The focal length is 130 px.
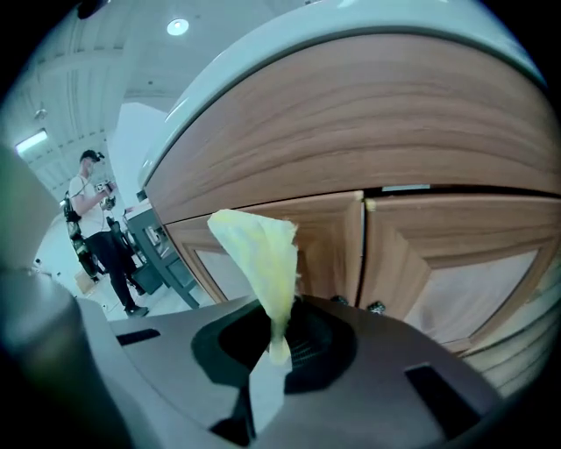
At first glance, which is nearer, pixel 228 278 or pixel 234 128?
pixel 234 128

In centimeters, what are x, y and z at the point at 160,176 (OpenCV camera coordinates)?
(-13.6, -5.7, 11.6)

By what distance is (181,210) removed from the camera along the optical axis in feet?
0.42

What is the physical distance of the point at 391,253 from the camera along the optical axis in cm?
6.1

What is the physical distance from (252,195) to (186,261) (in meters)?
0.23

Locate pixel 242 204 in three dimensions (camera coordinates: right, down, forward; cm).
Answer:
(-2.5, -1.5, 8.6)

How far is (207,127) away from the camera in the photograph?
6.6 centimetres

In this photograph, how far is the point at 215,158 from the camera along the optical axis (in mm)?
76

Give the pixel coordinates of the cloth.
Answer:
(260, 255)

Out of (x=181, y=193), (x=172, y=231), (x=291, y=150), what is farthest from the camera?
(x=172, y=231)

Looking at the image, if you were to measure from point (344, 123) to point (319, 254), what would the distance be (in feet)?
0.23

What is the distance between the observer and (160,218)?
0.17 meters

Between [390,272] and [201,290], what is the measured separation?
1.28 m

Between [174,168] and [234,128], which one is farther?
[174,168]

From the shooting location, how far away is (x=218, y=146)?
7.0 centimetres

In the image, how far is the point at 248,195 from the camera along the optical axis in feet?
0.27

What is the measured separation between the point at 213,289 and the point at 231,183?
0.766 ft

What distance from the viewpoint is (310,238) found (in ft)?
0.25
